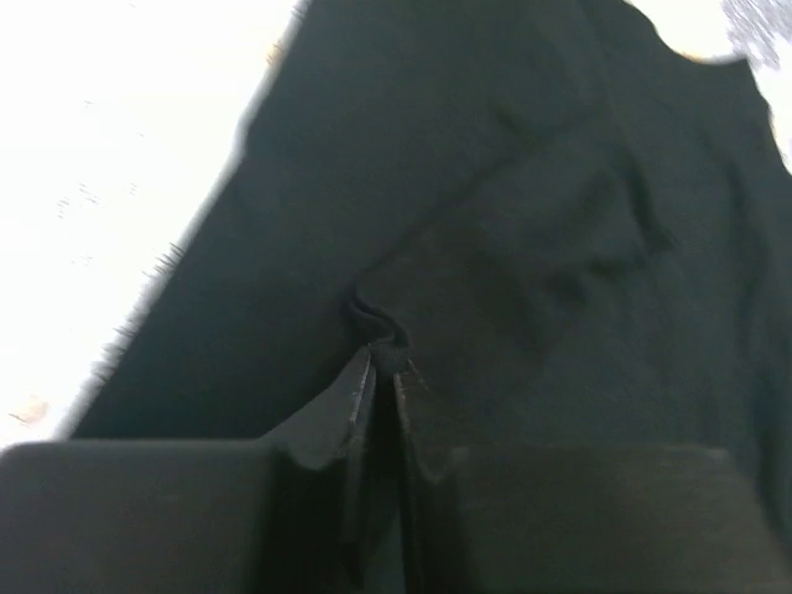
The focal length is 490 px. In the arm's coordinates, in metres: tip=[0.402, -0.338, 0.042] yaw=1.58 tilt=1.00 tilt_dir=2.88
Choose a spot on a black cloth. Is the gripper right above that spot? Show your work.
Black cloth: at (557, 194)
Where the gripper would land: (374, 359)
Error right in the image: about 0.075 m
Error up in the image: about 0.061 m
Image right, in the arm's axes = (cos(yaw), sin(yaw)) = (cos(1.58), sin(1.58)) = (-0.009, 1.000)
Image up, in the arm's axes = (-sin(yaw), cos(yaw)) = (-1.000, -0.009)
Move = error right * image right + error up * image up = 0.075 * (-0.009, 1.000) + 0.061 * (-1.000, -0.009) = (-0.062, 0.074) m
Target = tip + move = (0.402, -0.338) + (-0.062, 0.074) = (0.340, -0.264) m
Length of the move = sqrt((-0.062)^2 + 0.074^2) = 0.097 m
Lined up (within 0.02 m)? 0.097 >= 0.02, so no
